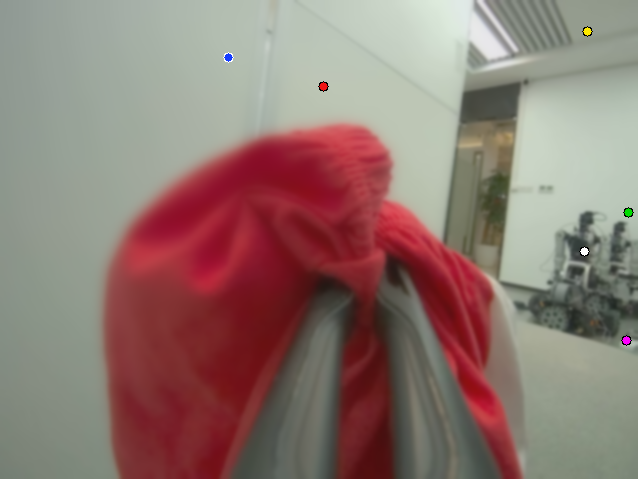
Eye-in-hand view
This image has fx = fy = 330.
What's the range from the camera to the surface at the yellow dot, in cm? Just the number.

282

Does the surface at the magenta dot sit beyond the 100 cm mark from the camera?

yes

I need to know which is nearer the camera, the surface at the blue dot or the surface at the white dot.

surface at the blue dot

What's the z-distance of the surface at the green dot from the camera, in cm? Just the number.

286

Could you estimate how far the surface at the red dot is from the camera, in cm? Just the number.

93

